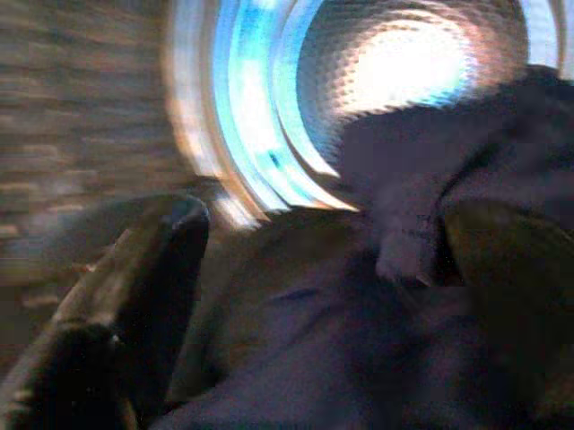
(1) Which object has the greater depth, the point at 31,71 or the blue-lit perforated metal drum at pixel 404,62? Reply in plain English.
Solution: Of the two, the point at 31,71 and the blue-lit perforated metal drum at pixel 404,62, the farther is the blue-lit perforated metal drum at pixel 404,62.
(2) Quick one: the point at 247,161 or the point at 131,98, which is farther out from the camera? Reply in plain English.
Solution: Measured from the camera, the farther of the point at 131,98 and the point at 247,161 is the point at 247,161.
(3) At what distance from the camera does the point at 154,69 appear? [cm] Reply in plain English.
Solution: The photo places the point at 154,69 at a depth of 47.8 centimetres.
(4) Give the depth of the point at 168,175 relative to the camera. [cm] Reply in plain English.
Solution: The point at 168,175 appears at a camera distance of 50.8 centimetres.
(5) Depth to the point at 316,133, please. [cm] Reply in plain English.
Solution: From the look of it, the point at 316,133 is 54.6 centimetres from the camera.
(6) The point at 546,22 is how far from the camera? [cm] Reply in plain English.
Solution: The estimated depth of the point at 546,22 from the camera is 39.8 centimetres.
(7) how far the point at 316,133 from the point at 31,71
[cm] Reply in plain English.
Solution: The straight-line distance between the point at 316,133 and the point at 31,71 is 35.3 centimetres.
